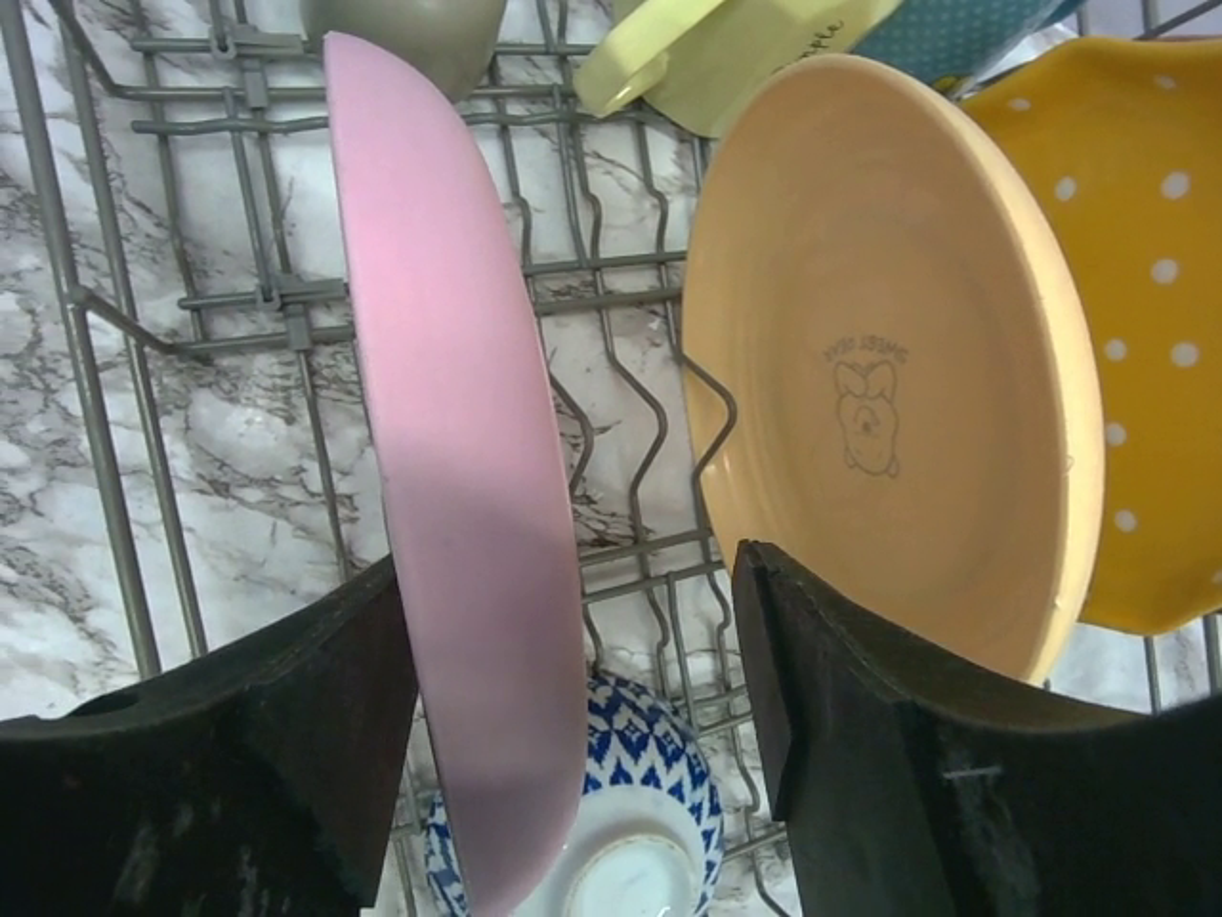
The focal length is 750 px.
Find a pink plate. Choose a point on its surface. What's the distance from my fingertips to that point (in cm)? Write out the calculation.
Where the fingertips would meet: at (587, 562), depth ≈ 14.9 cm
Pink plate: at (451, 358), depth ≈ 10.4 cm
Ahead = object depth − fingertip depth = 10.4 − 14.9 = -4.5 cm
Right of the fingertips ≈ -1.7 cm
Down from the fingertips ≈ -3.4 cm
Straight-line distance = √(ahead² + right² + down²) = √((-4.5)² + (-1.7)² + (-3.4)²) = 5.9 cm
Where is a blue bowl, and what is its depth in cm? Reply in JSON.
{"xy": [642, 849], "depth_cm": 24.7}
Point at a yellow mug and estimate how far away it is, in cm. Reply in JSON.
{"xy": [697, 58], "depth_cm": 26.5}
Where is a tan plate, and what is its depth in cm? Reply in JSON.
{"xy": [884, 310], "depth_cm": 21.4}
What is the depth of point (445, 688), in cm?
10.1
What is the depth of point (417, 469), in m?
0.098
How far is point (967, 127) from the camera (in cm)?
14.9
